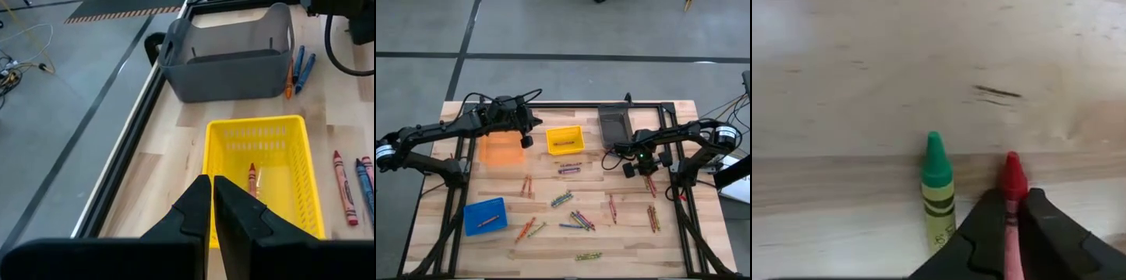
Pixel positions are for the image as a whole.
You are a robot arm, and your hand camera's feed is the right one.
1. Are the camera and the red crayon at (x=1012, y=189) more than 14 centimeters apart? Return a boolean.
false
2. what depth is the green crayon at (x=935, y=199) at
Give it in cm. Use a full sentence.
In this image, the depth of the green crayon at (x=935, y=199) is roughly 9.3 centimeters.
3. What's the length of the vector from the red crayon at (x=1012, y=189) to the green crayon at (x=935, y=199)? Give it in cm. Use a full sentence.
As the crow flies, the red crayon at (x=1012, y=189) to the green crayon at (x=935, y=199) is 2.3 centimeters.
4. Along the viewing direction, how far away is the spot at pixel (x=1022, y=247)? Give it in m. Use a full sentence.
The estimated depth of the spot at pixel (x=1022, y=247) from the camera is 0.092 meters.
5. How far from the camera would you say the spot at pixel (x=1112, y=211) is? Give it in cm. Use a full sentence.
Looking through the camera, the spot at pixel (x=1112, y=211) is about 12.1 centimeters away.
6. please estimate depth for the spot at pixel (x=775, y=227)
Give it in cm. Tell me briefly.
The spot at pixel (x=775, y=227) sits 9.8 centimeters from the camera.
